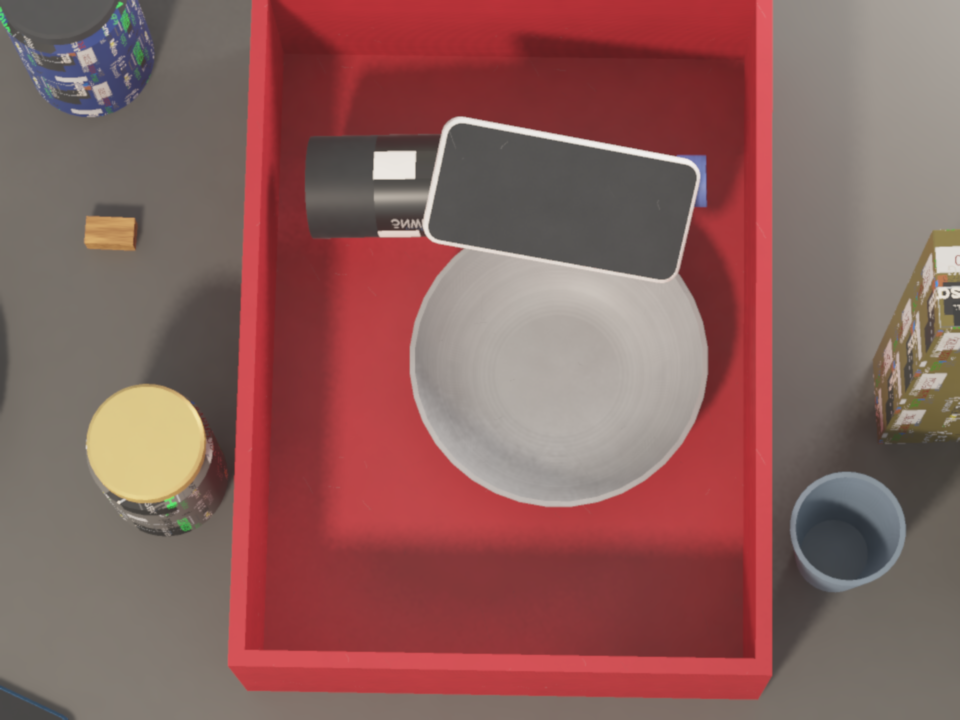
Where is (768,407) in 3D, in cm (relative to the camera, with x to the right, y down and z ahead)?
(16.2, 2.7, 181.0)

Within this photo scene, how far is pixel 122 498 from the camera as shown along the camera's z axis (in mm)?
1826

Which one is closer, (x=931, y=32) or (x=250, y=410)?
(x=250, y=410)

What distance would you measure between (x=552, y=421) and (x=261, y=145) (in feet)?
0.80

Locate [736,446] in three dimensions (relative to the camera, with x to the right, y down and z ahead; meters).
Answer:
(0.153, 0.052, 1.925)

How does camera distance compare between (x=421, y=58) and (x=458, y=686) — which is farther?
(x=421, y=58)

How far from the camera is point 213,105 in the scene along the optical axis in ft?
6.50

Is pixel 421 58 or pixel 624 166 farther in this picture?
pixel 421 58

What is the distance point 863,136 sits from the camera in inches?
77.46

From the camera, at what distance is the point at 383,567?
1913 millimetres

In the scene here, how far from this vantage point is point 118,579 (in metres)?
1.92

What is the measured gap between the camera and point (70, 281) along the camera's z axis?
77.07 inches

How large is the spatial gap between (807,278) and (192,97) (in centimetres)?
39.1

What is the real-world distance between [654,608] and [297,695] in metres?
0.22

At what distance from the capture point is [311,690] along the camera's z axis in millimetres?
1894

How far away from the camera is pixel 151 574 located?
191.8cm

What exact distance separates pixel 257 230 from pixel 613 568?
29.4 cm
